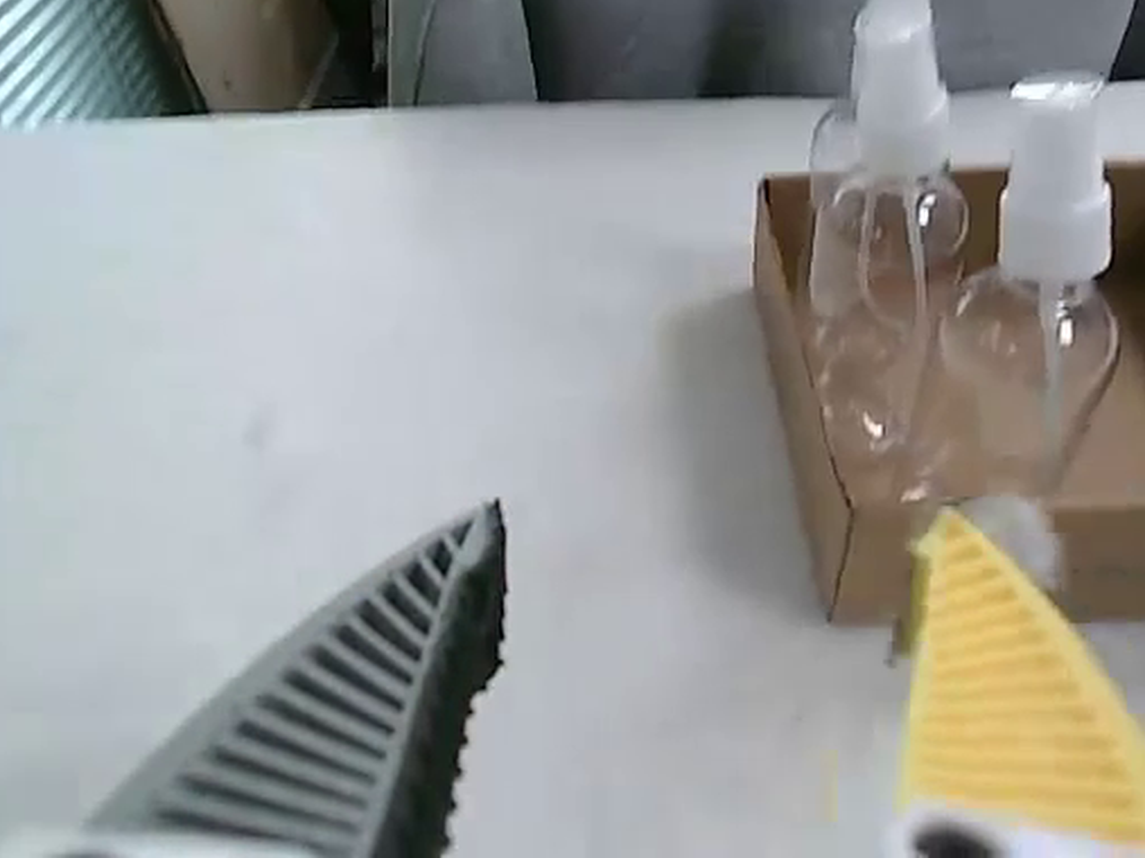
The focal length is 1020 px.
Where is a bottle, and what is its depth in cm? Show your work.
Pixel: (888, 235)
Edges: (814, 200), (965, 206)
Apparent span = sqrt((965 - 814)**2 + (206 - 200)**2) = 151 px
Actual span ~ 4.2 cm
Distance from the camera = focal length * actual span / apparent span = 1020 * 4.2 / 151 = 28.4 cm
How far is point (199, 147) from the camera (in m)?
0.507
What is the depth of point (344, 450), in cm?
34.8
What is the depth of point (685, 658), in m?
0.280
